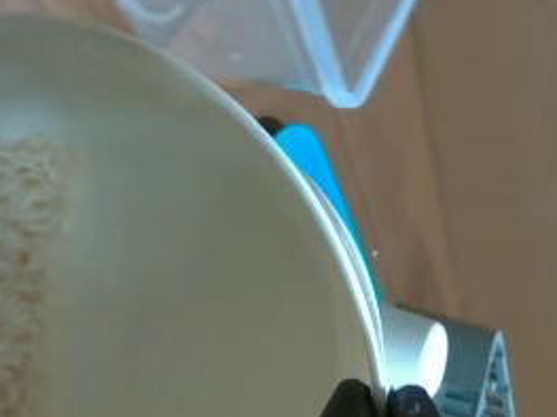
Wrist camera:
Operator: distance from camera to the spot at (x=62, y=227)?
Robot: about 14.7 centimetres
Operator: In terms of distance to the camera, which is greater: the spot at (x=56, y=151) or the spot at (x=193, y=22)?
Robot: the spot at (x=193, y=22)
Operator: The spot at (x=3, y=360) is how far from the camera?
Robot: about 14.7 centimetres
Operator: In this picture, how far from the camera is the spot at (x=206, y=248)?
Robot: about 13.9 centimetres
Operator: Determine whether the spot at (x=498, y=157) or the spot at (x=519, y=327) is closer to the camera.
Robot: the spot at (x=498, y=157)
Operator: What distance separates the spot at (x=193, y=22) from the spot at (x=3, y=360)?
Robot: about 22.1 centimetres
